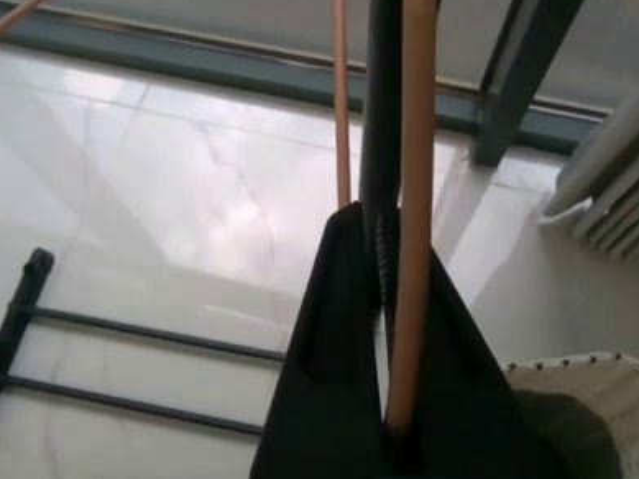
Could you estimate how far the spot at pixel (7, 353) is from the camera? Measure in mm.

1073 millimetres

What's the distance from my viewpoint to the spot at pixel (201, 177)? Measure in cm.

123.1 centimetres

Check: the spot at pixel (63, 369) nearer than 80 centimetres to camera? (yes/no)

no

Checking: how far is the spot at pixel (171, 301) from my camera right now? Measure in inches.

44.5 inches

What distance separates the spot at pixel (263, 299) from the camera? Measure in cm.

112.6 centimetres

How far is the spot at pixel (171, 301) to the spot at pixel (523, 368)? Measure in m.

0.742 metres

